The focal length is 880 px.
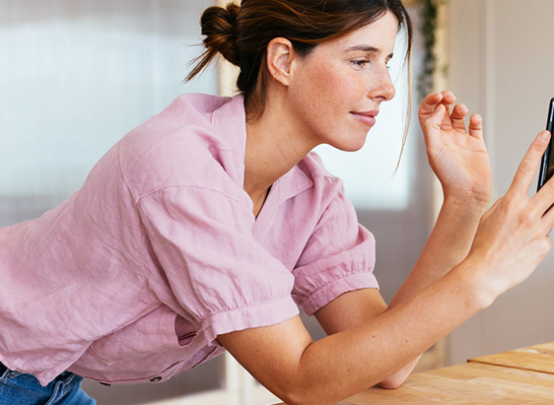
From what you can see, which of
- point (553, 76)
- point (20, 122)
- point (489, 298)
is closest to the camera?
point (489, 298)

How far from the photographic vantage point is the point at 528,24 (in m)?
3.98

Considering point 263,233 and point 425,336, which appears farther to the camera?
point 263,233

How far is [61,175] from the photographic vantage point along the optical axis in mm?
2973

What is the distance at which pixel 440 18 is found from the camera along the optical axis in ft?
14.1

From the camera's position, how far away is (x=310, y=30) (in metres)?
1.30

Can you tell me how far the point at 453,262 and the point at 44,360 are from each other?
634 millimetres

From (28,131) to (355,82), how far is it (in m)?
1.82

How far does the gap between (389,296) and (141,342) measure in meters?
2.84

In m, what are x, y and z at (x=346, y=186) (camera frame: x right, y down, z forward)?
(0.30, -0.07, 3.82)

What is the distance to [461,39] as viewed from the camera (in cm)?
427

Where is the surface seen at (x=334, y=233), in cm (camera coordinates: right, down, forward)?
(10, 5, 148)

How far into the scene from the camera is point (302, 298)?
58.3 inches

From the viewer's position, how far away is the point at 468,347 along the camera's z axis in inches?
169

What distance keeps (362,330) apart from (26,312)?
0.48 metres

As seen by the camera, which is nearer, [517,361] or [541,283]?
[517,361]

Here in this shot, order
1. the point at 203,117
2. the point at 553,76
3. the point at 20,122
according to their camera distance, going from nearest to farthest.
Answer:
the point at 203,117 → the point at 20,122 → the point at 553,76

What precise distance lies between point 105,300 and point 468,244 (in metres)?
0.56

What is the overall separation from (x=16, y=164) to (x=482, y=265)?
2.08 metres

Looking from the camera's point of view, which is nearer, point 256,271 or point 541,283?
point 256,271

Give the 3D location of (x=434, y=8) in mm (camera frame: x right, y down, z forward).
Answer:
(752, -929, 4206)

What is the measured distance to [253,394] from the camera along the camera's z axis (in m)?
3.47

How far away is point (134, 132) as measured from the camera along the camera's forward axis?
1.22m
